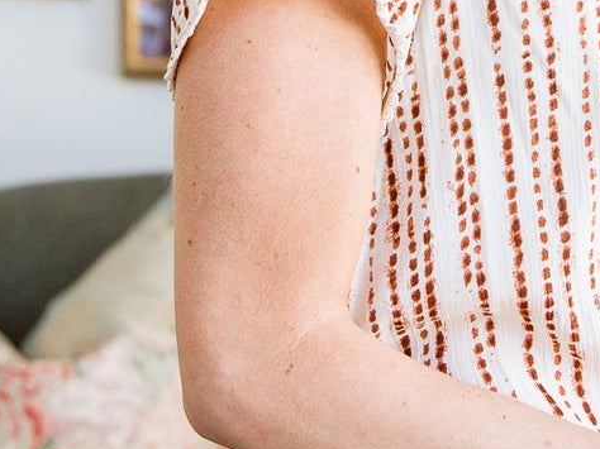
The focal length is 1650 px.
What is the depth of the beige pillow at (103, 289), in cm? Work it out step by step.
Edges: (22, 351), (172, 206)
Real span ≈ 23.8 cm
Apparent span = √((172 − 22)² + (351 − 206)²) = 209 px
Depth = focal length × real span / apparent span = 1650 × 23.8 / 209 = 187.9 cm
